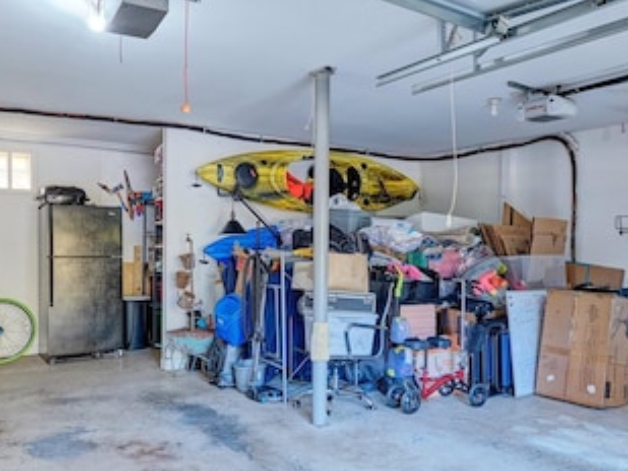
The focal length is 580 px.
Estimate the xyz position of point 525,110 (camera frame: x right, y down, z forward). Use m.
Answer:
(1.74, -1.02, 4.73)

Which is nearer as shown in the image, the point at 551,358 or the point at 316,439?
the point at 316,439

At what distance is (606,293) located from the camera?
196 inches

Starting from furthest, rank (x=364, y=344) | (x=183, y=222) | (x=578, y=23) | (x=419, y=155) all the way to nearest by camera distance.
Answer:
(x=419, y=155) > (x=183, y=222) > (x=364, y=344) > (x=578, y=23)

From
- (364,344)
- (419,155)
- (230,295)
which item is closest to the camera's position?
(364,344)

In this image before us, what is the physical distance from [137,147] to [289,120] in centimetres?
246

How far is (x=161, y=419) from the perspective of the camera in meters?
4.30

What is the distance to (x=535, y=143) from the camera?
6585 mm

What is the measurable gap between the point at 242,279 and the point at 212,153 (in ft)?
5.83

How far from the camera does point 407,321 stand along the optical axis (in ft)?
15.8

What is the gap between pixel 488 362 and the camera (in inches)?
200

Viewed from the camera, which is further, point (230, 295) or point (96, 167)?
point (96, 167)

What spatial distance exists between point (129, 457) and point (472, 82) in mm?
3641

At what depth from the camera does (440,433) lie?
3.97 metres

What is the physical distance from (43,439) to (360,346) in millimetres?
2316

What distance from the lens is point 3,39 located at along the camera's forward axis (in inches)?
148

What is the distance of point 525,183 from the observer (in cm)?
672

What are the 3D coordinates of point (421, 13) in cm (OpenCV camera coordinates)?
(59, -120, 314)

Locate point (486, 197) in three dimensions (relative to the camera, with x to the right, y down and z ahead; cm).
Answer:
(217, -46, 719)

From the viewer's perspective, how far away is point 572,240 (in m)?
6.18

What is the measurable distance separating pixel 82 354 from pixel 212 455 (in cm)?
375

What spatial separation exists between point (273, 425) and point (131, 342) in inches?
139
